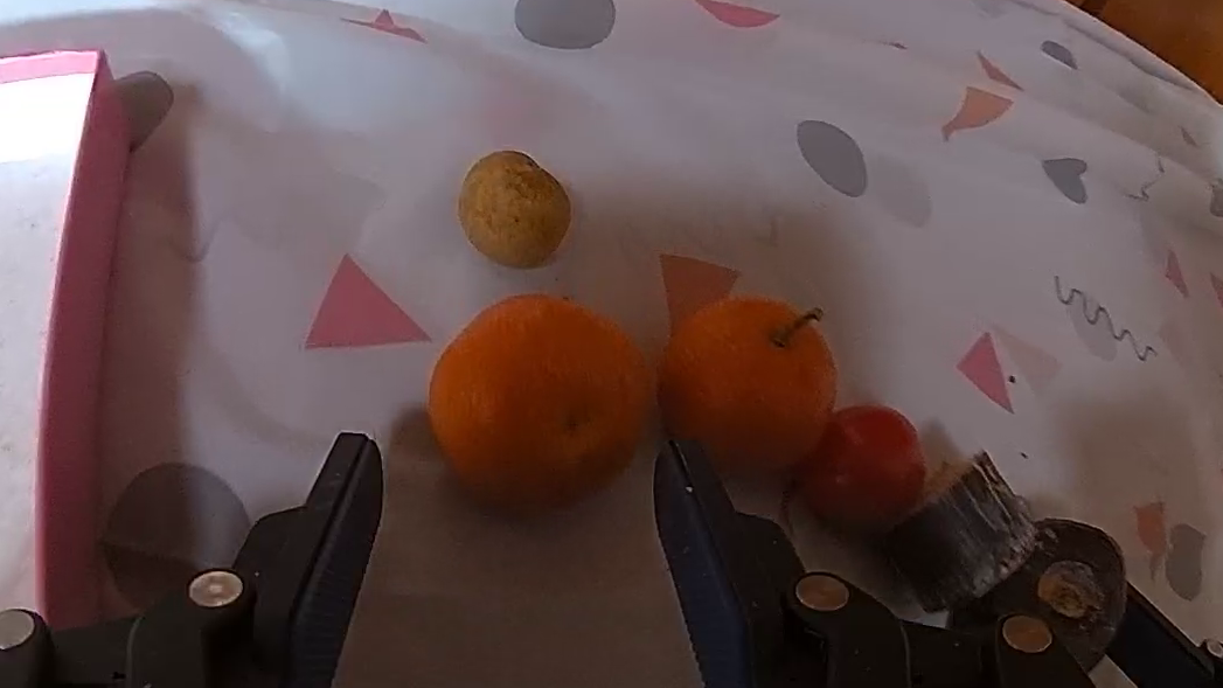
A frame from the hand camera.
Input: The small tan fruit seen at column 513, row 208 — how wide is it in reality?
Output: Approximately 2.7 cm
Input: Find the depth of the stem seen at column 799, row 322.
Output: Approximately 13.9 cm
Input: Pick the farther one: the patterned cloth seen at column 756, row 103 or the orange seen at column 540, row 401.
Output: The patterned cloth
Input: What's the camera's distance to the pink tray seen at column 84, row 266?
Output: Approximately 12.6 cm
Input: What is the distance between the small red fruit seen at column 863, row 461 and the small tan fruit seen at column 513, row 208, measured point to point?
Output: Approximately 9.6 cm
